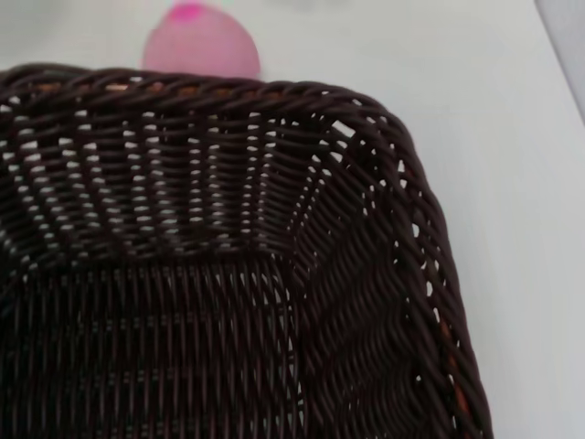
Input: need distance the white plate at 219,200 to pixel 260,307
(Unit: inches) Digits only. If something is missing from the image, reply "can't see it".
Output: can't see it
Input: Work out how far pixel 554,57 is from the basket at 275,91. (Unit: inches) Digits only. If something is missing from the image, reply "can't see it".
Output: 12.6
